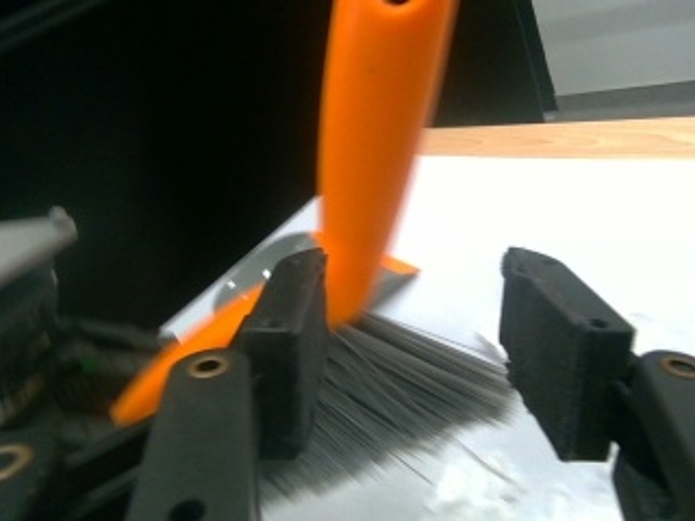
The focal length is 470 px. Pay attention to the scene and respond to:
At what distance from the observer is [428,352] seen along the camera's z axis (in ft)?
1.03

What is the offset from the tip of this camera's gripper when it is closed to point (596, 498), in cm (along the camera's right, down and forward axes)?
(9.4, 9.8, 8.9)

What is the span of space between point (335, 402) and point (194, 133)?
0.68 m

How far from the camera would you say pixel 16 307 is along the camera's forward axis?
0.555 feet

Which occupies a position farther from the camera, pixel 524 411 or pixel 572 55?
pixel 572 55

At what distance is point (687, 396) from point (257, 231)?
3.011 ft

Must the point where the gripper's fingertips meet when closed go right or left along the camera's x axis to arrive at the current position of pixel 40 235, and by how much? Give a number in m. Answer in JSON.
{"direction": "left", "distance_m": 0.120}

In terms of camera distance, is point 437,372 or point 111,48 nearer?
point 437,372

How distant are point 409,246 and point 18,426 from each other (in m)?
0.32

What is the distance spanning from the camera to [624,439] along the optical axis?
0.221ft

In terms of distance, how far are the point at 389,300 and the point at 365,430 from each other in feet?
0.38

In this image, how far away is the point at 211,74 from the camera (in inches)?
33.60

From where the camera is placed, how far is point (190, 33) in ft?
2.72

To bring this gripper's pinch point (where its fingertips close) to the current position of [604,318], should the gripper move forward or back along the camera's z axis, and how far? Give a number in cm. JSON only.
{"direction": "back", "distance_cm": 4.0}

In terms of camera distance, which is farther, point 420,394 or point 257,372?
point 420,394

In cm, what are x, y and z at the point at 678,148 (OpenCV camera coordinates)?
(28.0, -9.5, 38.1)

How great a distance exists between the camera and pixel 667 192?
32.4cm

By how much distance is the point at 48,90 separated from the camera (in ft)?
2.48

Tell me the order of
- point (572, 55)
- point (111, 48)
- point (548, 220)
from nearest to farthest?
point (548, 220) < point (111, 48) < point (572, 55)

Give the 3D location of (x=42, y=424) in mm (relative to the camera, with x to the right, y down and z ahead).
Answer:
(-110, 59, 175)

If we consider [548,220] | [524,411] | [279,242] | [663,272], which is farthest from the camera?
[279,242]

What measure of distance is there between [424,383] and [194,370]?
24.8 cm

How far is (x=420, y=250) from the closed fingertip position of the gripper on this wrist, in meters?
0.31

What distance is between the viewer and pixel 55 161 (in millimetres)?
771

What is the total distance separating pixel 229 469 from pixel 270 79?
36.80 inches

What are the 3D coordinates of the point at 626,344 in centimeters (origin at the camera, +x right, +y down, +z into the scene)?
(4.2, 1.3, 6.9)

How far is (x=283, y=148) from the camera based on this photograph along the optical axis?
3.074ft
